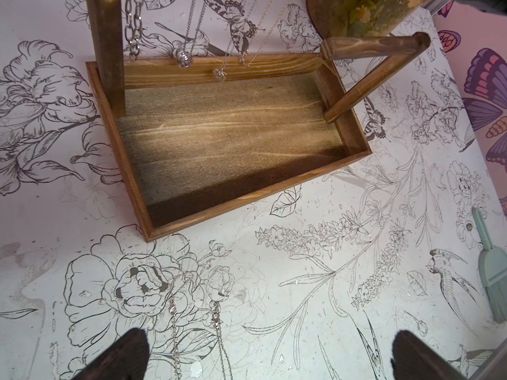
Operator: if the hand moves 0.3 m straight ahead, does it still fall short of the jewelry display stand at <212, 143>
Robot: no
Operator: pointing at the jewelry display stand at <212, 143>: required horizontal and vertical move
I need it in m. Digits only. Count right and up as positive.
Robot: [-0.067, 0.011]
